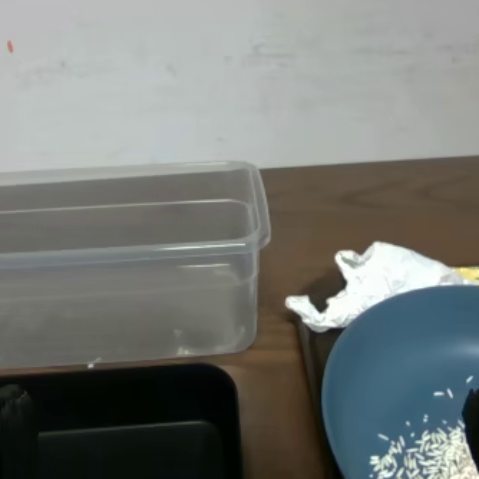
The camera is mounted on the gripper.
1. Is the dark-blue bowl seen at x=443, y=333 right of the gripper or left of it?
Right.
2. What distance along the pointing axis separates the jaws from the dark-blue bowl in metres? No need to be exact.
Roughly 0.18 m.
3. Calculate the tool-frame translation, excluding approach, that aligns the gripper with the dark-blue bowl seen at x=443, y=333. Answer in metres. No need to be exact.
0.13 m right; 0.12 m down.
